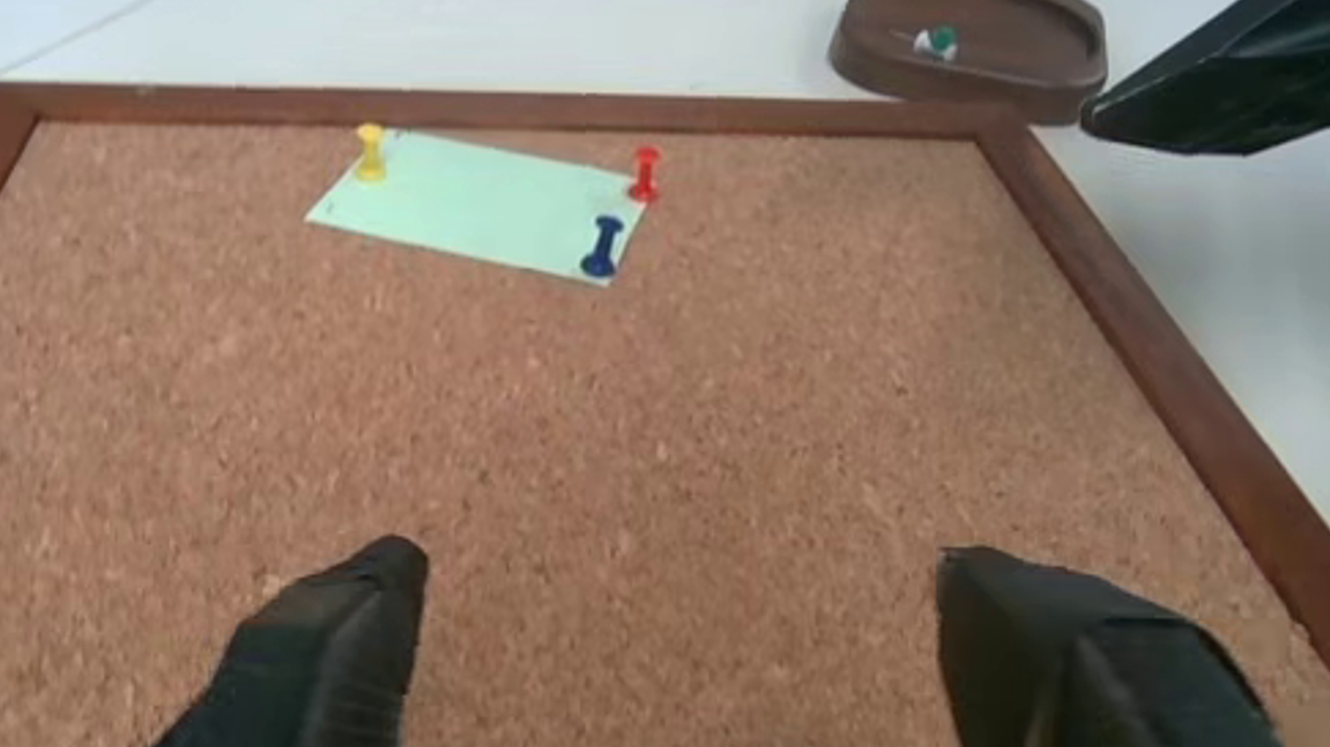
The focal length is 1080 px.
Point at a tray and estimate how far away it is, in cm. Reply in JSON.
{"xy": [975, 36], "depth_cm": 36.9}
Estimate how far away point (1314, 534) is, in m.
0.201
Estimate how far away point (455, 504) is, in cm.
19.8
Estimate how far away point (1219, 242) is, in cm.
28.9
